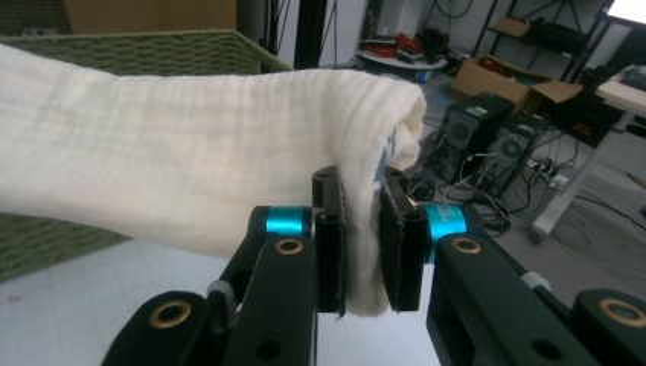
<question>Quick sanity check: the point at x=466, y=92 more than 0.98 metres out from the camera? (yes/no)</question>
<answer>yes</answer>
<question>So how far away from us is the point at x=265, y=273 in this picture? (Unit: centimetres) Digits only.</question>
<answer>6.1</answer>
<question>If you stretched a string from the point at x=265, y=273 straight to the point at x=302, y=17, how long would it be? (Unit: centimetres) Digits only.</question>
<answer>136.3</answer>
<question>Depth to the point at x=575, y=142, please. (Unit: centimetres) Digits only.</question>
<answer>226.0</answer>
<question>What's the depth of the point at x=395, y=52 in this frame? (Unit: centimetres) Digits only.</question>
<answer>271.5</answer>
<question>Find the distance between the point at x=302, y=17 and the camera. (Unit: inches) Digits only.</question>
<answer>49.5</answer>
